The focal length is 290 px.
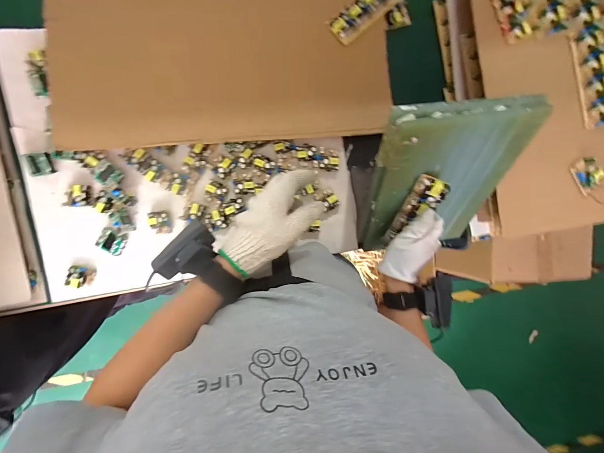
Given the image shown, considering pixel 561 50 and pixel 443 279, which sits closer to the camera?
pixel 443 279

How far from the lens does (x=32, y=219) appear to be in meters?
0.46

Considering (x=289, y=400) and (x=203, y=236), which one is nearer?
(x=289, y=400)

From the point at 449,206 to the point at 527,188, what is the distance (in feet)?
0.90

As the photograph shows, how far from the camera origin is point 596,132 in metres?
0.46

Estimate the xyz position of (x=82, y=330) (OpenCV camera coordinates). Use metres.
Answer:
(-0.497, 0.236, 0.656)

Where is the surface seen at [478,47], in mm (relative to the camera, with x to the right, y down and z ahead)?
(272, -277, 447)

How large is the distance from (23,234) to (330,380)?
52.7 centimetres

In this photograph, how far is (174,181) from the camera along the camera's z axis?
0.47 meters

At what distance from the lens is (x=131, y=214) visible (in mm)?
474

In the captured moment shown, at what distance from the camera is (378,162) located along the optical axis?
1.182 ft

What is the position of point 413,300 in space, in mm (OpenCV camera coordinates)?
(156, 103, 403)

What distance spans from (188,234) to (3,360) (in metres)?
0.41

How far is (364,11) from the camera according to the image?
0.47m

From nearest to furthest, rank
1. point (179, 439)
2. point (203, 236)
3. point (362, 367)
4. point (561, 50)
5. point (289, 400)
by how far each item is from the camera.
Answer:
point (179, 439) → point (289, 400) → point (362, 367) → point (203, 236) → point (561, 50)

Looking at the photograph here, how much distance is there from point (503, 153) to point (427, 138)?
12.3 cm

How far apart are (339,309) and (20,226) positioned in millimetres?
513

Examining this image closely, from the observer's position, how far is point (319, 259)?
42.9 centimetres

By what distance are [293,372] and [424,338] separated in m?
0.26

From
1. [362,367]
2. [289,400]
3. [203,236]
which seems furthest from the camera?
[203,236]

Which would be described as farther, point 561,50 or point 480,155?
point 561,50

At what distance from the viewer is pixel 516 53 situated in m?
0.44

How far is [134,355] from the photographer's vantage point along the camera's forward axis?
0.914 ft
